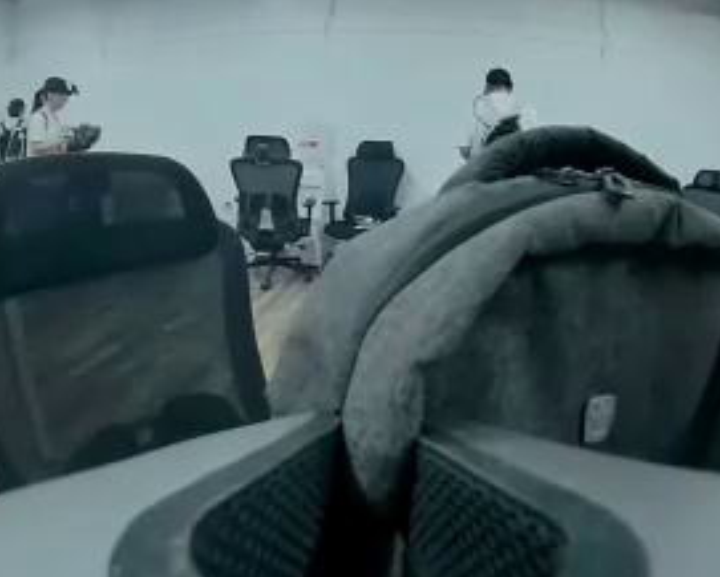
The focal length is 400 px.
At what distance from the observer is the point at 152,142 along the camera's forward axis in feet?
12.783

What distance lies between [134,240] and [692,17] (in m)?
4.751

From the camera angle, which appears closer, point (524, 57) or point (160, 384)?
point (160, 384)

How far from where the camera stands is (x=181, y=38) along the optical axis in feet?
11.505

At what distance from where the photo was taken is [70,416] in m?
0.483

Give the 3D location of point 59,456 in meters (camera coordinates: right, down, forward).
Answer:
(-0.394, 0.238, 0.461)

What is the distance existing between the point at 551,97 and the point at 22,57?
6.477 m

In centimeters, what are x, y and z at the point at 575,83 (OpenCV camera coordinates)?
(195.6, -177.6, 302.6)

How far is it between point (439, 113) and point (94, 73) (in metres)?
4.011

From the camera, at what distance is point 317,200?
3.478 m

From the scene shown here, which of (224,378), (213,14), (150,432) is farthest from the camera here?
(213,14)

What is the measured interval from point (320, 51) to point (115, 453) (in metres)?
3.741

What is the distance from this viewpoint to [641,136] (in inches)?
119.41

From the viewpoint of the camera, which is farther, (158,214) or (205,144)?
(205,144)

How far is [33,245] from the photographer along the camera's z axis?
0.425 metres

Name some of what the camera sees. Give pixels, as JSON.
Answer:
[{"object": "bag", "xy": [580, 301]}]

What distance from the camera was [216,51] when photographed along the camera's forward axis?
11.478 feet

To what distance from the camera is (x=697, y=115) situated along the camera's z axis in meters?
2.860
